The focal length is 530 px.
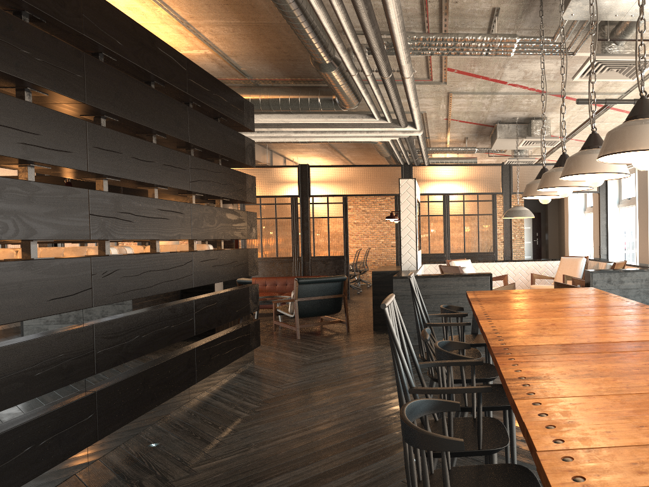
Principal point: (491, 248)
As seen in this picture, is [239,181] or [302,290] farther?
[302,290]

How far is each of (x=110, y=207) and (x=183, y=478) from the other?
65.5 inches

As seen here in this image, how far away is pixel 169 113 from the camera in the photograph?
3908 millimetres

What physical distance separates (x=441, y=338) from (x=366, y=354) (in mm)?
924

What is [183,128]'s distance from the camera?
4118 mm

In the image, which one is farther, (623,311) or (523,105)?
(523,105)

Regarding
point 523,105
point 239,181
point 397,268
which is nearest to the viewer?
point 239,181

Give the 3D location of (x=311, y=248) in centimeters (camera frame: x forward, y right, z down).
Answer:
(1124, -384, 0)

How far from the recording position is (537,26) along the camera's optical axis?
4.63m

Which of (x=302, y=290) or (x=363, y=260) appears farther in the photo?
(x=363, y=260)

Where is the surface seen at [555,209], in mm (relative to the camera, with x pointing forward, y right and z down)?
(17095, 2064, -1272)

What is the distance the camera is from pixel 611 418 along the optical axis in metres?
1.35

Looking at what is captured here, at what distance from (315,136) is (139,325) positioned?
14.3ft

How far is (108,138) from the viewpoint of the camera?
10.4 ft

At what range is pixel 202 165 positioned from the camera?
4.43 meters

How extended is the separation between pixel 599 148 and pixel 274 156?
30.9 feet

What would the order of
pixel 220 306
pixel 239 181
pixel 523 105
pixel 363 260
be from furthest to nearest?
pixel 363 260 → pixel 523 105 → pixel 239 181 → pixel 220 306

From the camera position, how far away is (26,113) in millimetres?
2562

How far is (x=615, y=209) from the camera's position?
37.9 feet

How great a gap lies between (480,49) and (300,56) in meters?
1.92

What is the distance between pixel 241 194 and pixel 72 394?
2.73 meters

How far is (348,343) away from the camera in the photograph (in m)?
6.47

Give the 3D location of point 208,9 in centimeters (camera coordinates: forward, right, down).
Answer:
(415, -224, -188)
